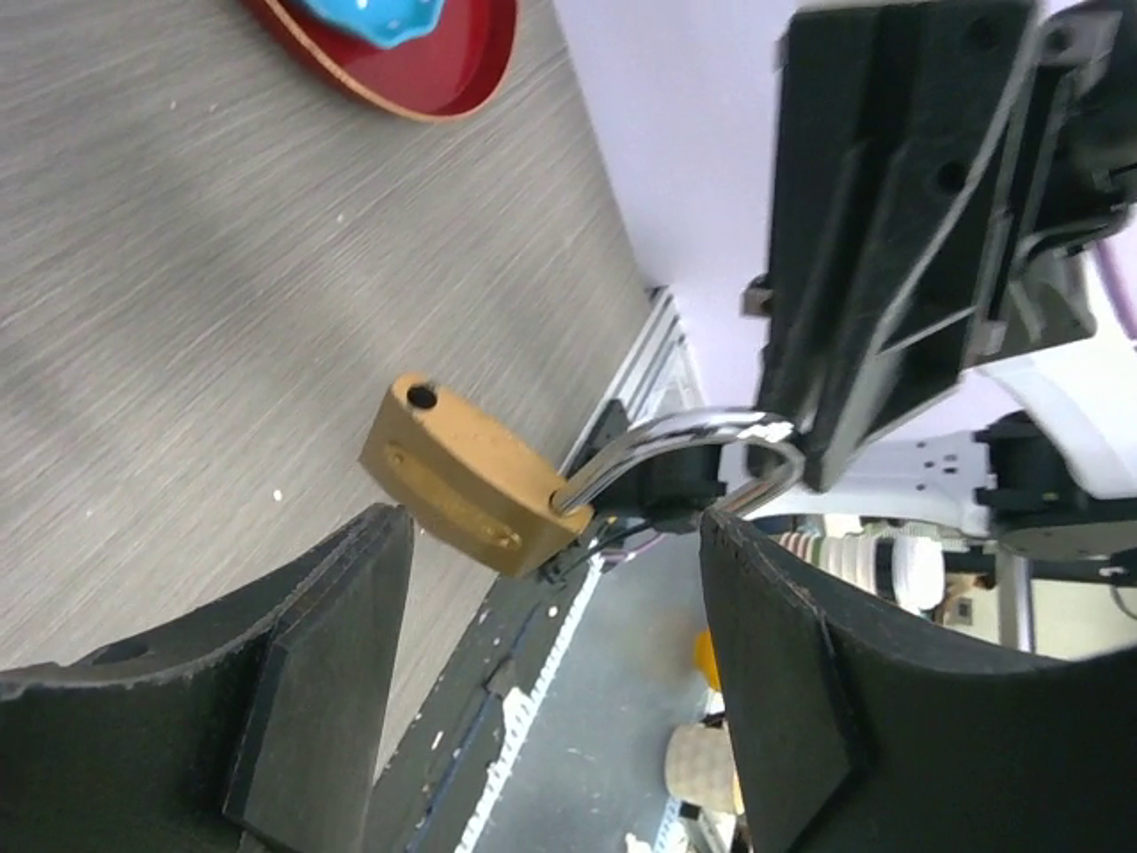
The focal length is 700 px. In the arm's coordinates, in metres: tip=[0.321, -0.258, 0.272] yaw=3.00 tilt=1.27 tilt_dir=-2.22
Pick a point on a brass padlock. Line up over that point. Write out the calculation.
Brass padlock: at (468, 478)
Spot straight below the gripper: (30, 513)
Error right in the picture ≈ 0.006 m
Error up in the picture ≈ 0.009 m
Picture right, in the arm's axes = (cos(yaw), sin(yaw)) = (cos(3.00), sin(3.00)) = (-0.990, 0.141)
Picture up, in the arm's axes = (-sin(yaw), cos(yaw)) = (-0.141, -0.990)
Move = error right × picture right + error up × picture up = 0.006 × (-0.990, 0.141) + 0.009 × (-0.141, -0.990) = (-0.007, -0.008) m
Target = tip + move = (0.321, -0.258) + (-0.007, -0.008) = (0.314, -0.266) m
Length of the move = √((-0.007)² + (-0.008)²) = 0.011 m
Lined up already (within 0.02 m)? 0.011 < 0.02, so yes
